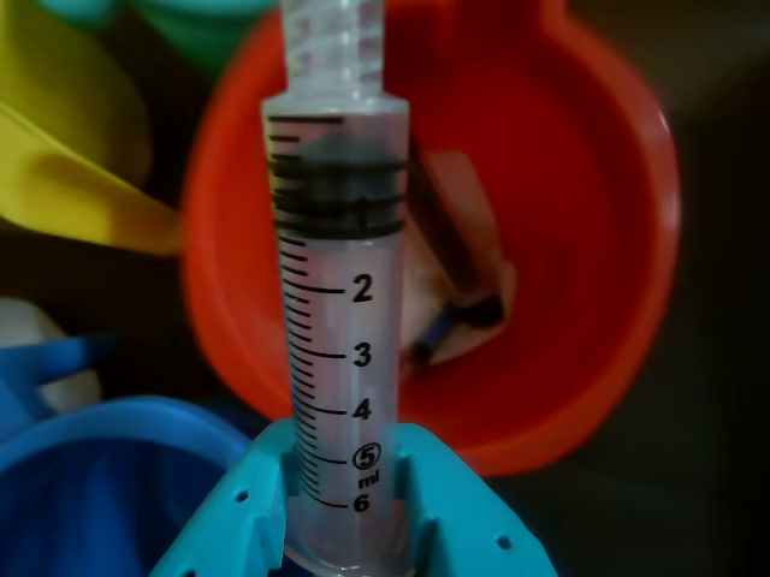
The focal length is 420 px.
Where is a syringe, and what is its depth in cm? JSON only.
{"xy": [335, 132], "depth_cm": 7.1}
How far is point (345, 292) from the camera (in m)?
0.082
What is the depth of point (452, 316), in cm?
22.4
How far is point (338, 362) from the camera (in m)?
0.088
